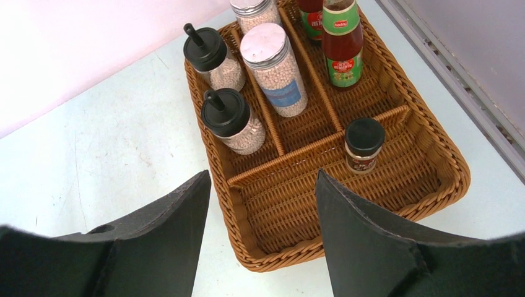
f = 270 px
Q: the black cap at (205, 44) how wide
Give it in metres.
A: approx. 0.066 metres
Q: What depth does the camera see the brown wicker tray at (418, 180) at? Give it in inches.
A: approx. 13.7 inches
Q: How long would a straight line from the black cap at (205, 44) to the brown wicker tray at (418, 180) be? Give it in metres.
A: approx. 0.350 metres
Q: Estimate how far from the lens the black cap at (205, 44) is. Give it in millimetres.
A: approx. 389 millimetres
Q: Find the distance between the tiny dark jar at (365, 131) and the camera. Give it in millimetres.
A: approx. 286 millimetres
